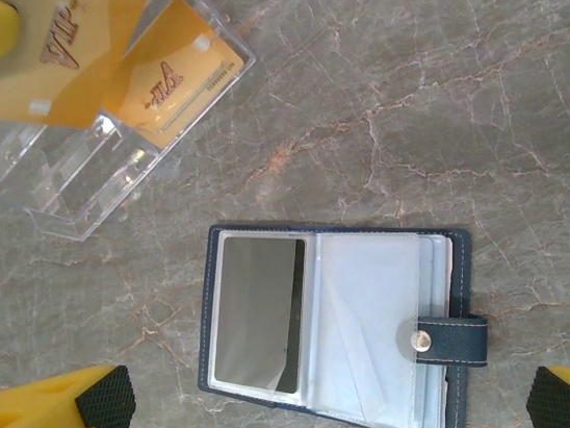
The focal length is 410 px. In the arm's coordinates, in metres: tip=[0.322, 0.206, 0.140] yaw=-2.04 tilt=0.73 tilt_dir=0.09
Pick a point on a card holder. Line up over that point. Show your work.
Card holder: at (369, 290)
Spot straight below the gripper: (428, 337)
Offset right in the picture ≈ -0.030 m
Offset up in the picture ≈ 0.023 m
Picture right, in the arm's axes = (cos(yaw), sin(yaw)) = (cos(-2.04), sin(-2.04)) = (-0.452, -0.892)
Picture up, in the arm's axes = (-sin(yaw), cos(yaw)) = (0.892, -0.452)
Move = offset right × picture right + offset up × picture up = -0.030 × (-0.452, -0.892) + 0.023 × (0.892, -0.452) = (0.034, 0.016) m
Target = tip + move = (0.322, 0.206) + (0.034, 0.016) = (0.356, 0.222) m
Distance to move = √(0.034² + 0.016²) = 0.038 m
Already lined up (within 0.02 m)? 0.038 ≥ 0.02, so no
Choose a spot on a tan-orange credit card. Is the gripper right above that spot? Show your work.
Tan-orange credit card: at (180, 66)
Spot straight below the gripper: (428, 337)
Offset right in the picture ≈ -0.145 m
Offset up in the picture ≈ 0.162 m
Picture right, in the arm's axes = (cos(yaw), sin(yaw)) = (cos(-2.04), sin(-2.04)) = (-0.452, -0.892)
Picture up, in the arm's axes = (-sin(yaw), cos(yaw)) = (0.892, -0.452)
Move = offset right × picture right + offset up × picture up = -0.145 × (-0.452, -0.892) + 0.162 × (0.892, -0.452) = (0.210, 0.056) m
Target = tip + move = (0.322, 0.206) + (0.210, 0.056) = (0.532, 0.262) m
Distance to move = √(0.210² + 0.056²) = 0.217 m
Lined up (within 0.02 m)? 0.217 ≥ 0.02, so no
